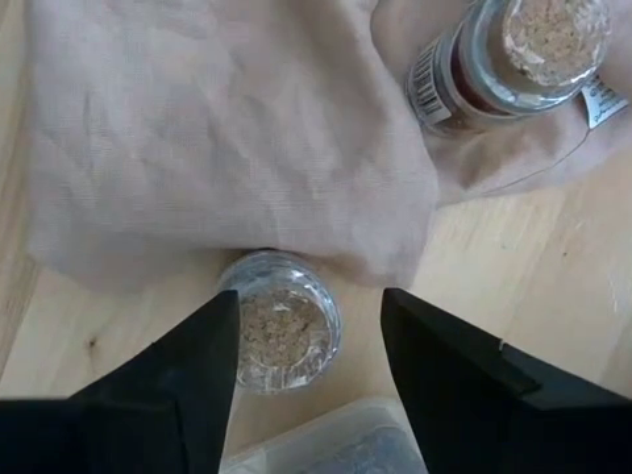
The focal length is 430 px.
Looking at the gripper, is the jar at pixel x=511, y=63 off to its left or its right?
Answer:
right
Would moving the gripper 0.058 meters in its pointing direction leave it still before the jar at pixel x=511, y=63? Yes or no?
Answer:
no
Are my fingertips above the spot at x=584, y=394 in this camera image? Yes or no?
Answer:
yes
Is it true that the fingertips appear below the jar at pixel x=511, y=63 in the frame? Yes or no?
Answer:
yes
